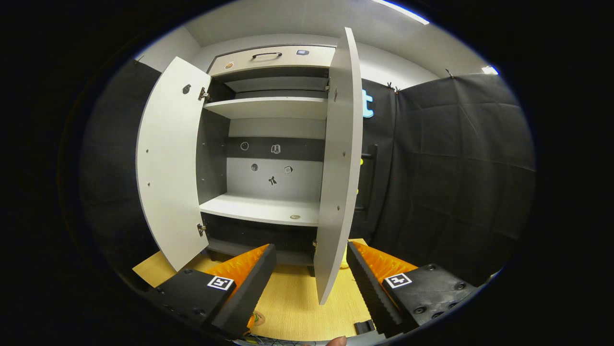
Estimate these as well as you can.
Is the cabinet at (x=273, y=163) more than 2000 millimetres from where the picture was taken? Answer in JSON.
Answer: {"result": false}
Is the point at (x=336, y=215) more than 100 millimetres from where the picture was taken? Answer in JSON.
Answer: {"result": true}
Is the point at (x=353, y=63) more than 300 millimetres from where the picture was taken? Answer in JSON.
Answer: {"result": false}
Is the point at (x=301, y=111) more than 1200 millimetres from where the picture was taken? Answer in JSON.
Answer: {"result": false}
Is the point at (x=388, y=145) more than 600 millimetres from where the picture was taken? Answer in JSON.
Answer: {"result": true}
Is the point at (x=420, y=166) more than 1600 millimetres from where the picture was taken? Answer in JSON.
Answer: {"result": false}
